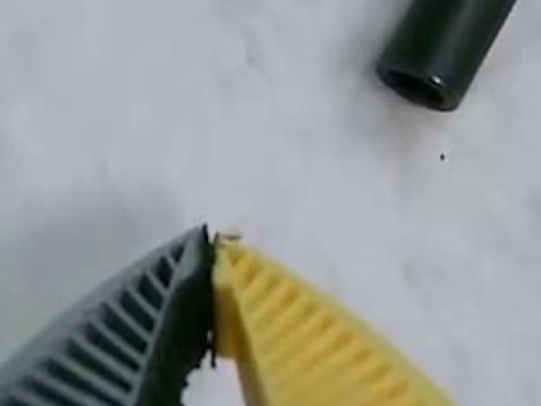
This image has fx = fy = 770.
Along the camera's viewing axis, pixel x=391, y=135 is 0.155 m out.
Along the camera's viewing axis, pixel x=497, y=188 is 0.153 m out.
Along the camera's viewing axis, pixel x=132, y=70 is 0.158 m out.
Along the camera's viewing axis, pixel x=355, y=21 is 0.158 m out.
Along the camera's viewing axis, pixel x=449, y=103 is 0.149 m out.
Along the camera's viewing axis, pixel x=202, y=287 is 0.122 m out.
